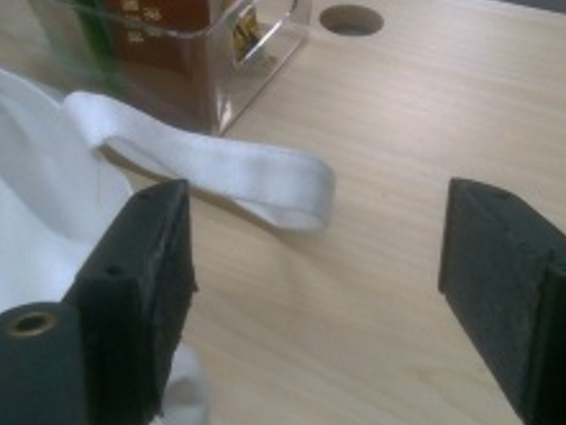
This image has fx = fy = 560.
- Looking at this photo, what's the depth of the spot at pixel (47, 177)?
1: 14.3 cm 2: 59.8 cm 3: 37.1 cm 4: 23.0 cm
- 4: 23.0 cm
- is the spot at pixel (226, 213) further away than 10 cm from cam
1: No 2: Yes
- 2: Yes
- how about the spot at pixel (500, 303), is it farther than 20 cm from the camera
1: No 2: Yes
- 1: No
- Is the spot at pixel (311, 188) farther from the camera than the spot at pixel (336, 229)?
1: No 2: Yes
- 1: No
